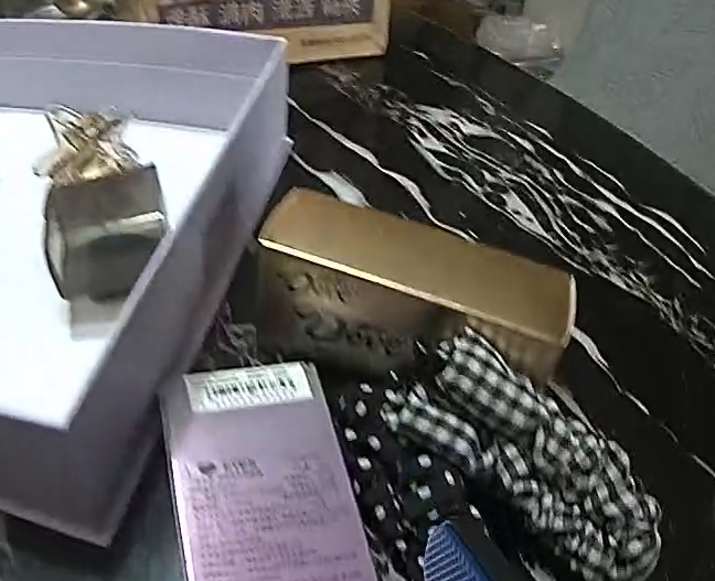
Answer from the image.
[request] the point at (71, 410) vs the point at (667, 387), which is further away
[reply] The point at (667, 387).
[request] Which one's nearer, the point at (33, 282) or the point at (375, 92)?
[reply] The point at (33, 282).
[request] The point at (680, 97) is how far from the camera?
[reply] 79.2 cm.
[request] Who's closer to the camera, the point at (335, 558) or the point at (415, 54)?
[reply] The point at (335, 558).
[request] How far is the point at (375, 92) away from the point at (680, 97)?
[reply] 59.7 cm.
[request] I'm wondering how far the point at (667, 387) is from the point at (335, 558).
[reply] 15.9 cm.
[request] Tell me how far it is between the point at (71, 410) and the point at (415, 54).
[reply] 36.6 cm.
